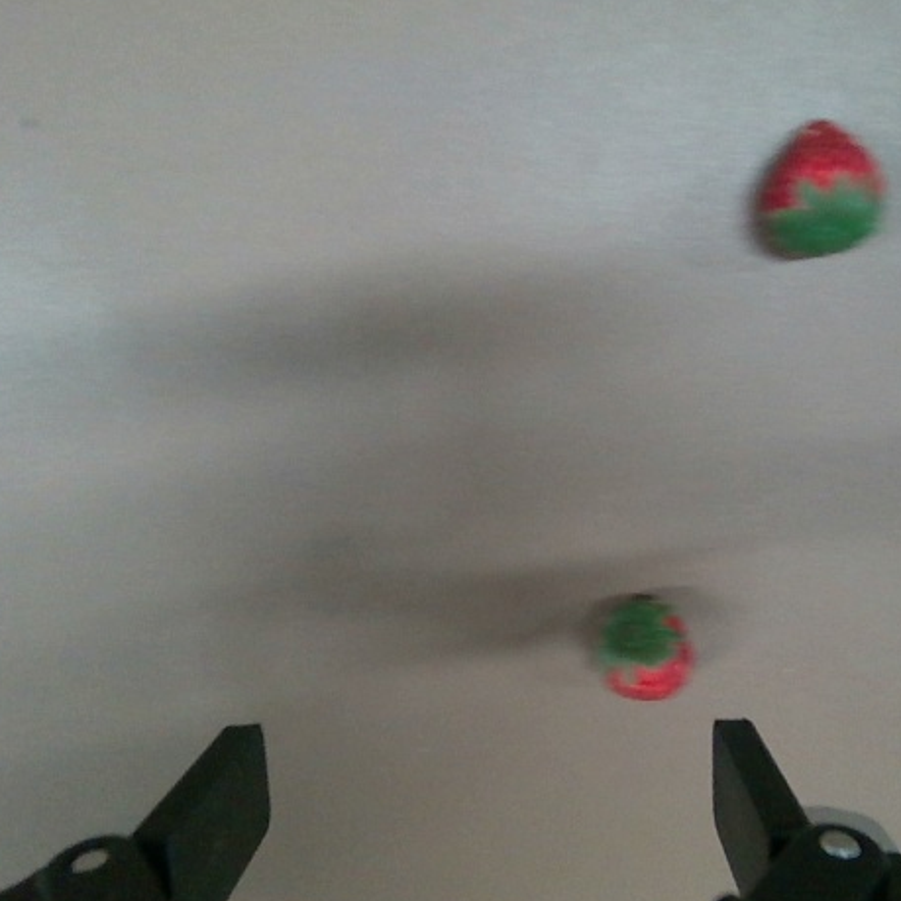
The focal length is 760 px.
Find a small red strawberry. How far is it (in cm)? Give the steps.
Position in the image: (821, 199)
Endpoints: (776, 163), (867, 235)
Size in pixels = sqrt((867 - 776)^2 + (235 - 163)^2) = 116 px
True size ≈ 3.1 cm
Distance = focal length * true size / size in pixels = 760 * 3.1 / 116 = 20.3 cm
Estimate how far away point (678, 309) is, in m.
0.230
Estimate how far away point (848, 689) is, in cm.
26.4
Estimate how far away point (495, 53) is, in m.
0.212
